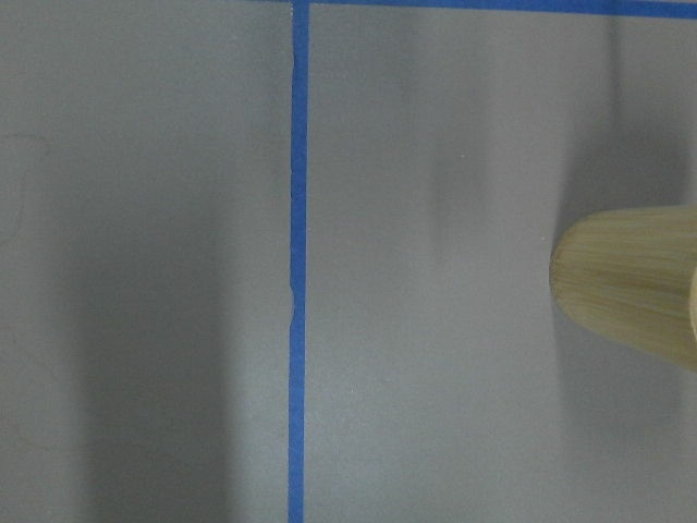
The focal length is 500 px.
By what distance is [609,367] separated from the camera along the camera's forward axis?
1.113 ft

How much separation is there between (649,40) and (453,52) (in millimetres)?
129

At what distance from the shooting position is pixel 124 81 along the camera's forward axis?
308 mm

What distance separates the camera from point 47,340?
317 mm

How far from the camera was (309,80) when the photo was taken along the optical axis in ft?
1.032

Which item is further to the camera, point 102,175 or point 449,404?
point 449,404

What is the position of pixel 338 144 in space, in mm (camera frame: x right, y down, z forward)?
(-7, -73, 318)

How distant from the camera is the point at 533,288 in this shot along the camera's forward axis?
332 mm

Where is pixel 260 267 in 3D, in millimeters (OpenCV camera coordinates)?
(-57, 5, 321)

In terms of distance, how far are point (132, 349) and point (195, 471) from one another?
3.53 inches

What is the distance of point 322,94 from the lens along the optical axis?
316 mm

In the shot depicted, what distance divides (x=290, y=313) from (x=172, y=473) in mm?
130

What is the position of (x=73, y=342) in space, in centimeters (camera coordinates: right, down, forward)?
(-17.5, 5.2, 31.8)

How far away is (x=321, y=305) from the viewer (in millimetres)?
325

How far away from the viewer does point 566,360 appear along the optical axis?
33.7 cm

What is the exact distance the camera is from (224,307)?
32.2 centimetres

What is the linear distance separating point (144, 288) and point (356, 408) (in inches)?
6.17

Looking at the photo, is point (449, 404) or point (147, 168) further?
point (449, 404)

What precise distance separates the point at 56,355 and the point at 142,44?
202mm

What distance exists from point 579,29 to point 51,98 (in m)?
0.333
